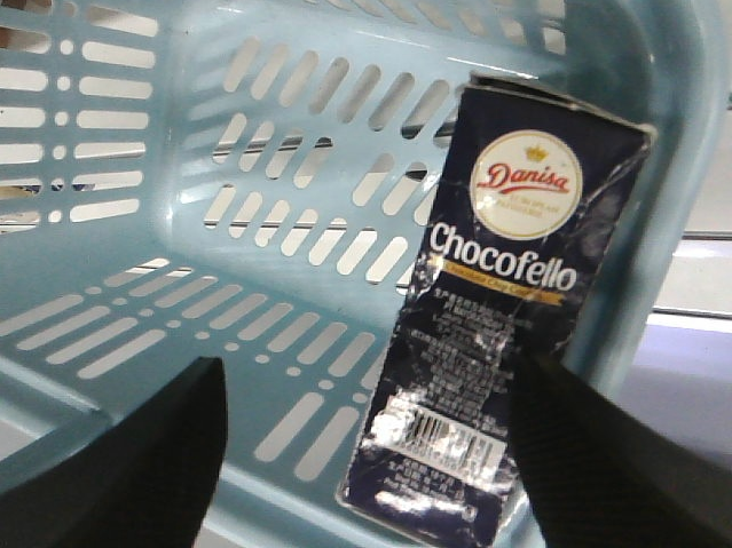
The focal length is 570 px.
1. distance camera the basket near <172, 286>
about 311 millimeters
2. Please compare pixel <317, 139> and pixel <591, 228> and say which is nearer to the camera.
pixel <591, 228>
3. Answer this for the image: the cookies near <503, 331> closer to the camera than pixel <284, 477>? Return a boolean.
true
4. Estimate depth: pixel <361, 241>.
about 299 millimeters
